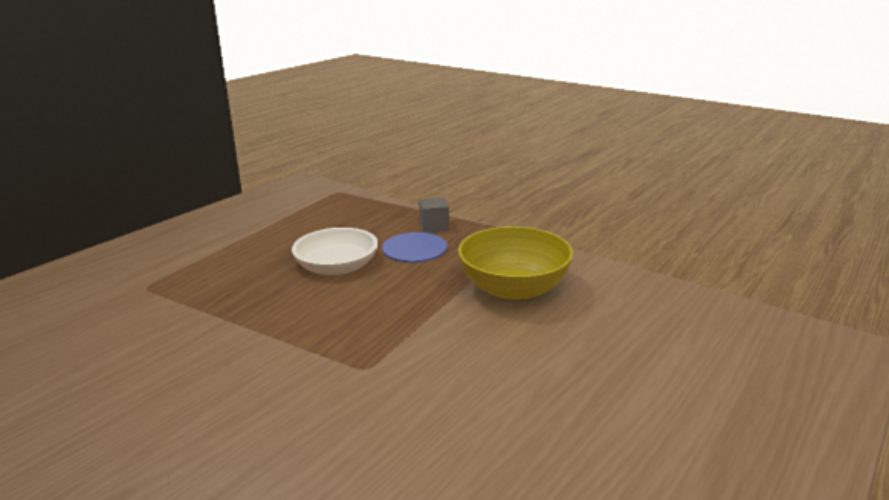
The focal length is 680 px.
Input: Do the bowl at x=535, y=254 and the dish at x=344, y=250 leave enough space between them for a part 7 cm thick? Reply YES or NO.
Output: YES
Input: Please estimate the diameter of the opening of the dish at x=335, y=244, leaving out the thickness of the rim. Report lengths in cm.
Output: 10
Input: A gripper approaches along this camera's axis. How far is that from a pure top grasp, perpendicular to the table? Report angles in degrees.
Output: 64
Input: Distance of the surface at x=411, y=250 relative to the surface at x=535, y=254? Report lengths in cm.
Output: 17
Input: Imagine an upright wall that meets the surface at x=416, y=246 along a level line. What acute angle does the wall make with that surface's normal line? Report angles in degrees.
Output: 0
